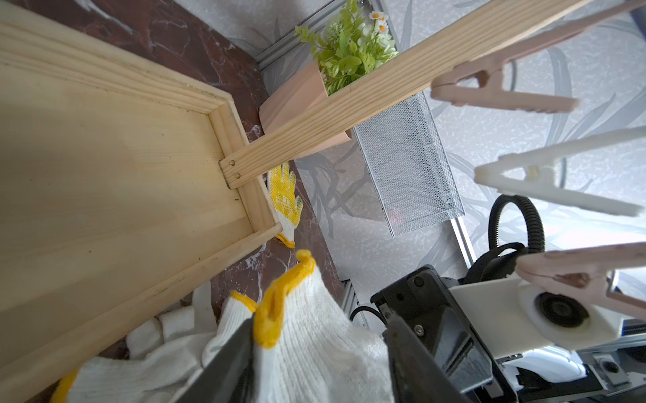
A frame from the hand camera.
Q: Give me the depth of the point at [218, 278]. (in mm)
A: The camera is 305 mm from the point at [218, 278].
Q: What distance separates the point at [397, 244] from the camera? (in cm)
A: I'd estimate 70.9 cm.
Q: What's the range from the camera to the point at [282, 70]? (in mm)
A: Depth: 701 mm.
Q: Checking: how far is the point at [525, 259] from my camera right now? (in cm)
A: 14.0 cm.
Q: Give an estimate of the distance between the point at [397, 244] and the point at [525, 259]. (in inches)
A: Approximately 23.1 in.
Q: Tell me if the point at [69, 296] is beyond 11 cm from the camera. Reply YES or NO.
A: YES
